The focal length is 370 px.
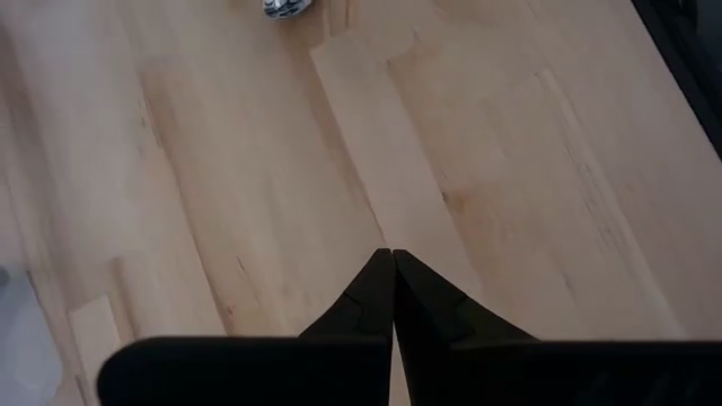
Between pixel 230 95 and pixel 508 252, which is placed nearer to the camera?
pixel 508 252

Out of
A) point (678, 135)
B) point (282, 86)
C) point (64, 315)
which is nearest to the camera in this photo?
point (678, 135)

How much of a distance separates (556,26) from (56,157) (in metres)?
0.404

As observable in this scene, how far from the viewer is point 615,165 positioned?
0.222m

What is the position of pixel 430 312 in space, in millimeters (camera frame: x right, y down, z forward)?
(12, 20, 67)

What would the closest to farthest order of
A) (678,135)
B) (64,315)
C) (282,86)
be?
(678,135) < (282,86) < (64,315)

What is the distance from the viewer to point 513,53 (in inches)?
9.36

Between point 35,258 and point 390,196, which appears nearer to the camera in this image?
point 390,196

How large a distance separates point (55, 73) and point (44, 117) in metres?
0.040

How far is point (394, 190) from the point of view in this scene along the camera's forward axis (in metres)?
0.249

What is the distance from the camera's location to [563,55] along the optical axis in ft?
0.760

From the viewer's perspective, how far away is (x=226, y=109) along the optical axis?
0.280 meters

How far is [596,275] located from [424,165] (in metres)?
0.125

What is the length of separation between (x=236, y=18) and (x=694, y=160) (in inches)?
12.80

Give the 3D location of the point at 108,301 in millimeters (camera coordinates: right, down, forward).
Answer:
(-205, 77, 292)

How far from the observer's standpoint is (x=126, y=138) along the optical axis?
11.72 inches

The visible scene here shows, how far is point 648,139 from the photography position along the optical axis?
0.718 ft

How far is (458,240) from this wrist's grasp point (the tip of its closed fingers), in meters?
0.139

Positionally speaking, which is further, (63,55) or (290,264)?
(63,55)

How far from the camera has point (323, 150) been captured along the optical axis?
0.857 feet

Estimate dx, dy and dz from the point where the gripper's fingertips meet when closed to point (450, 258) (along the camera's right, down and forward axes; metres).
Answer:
(0.047, 0.015, 0.129)

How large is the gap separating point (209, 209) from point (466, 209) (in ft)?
0.619

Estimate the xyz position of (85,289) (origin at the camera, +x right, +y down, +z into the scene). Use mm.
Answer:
(-229, 68, 297)

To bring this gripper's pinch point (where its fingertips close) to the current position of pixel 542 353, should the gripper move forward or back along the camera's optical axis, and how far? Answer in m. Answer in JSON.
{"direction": "back", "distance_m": 0.075}

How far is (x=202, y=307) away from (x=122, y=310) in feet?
0.239

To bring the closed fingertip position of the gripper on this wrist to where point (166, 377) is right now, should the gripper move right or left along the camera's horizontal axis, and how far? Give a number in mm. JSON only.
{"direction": "left", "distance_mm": 29}

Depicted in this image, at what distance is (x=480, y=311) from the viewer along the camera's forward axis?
6.8 cm
